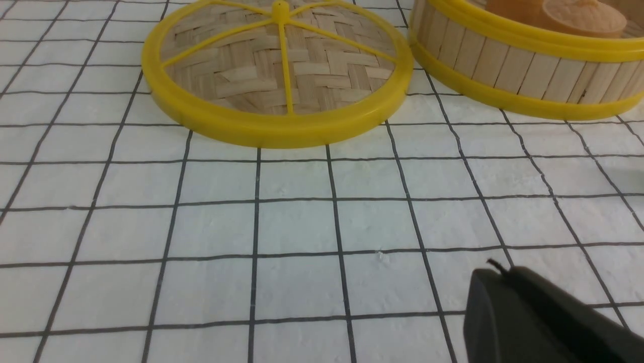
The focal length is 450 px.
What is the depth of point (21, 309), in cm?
22.1
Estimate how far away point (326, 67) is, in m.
0.341
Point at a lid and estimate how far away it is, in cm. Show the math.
Pixel: (276, 75)
Endpoints: (145, 74), (411, 74)
Size in pixels = 411 − 145 = 266 px
True size ≈ 20.4 cm
Depth = focal length × true size / size in pixels = 450 × 20.4 / 266 = 34.5 cm
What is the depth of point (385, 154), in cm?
31.9
